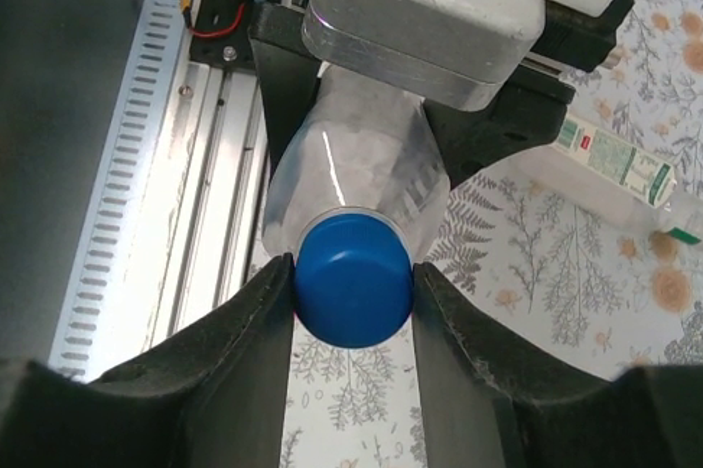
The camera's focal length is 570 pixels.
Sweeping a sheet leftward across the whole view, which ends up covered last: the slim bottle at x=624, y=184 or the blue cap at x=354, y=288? the blue cap
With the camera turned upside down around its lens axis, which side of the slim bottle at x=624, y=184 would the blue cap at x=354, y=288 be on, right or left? right
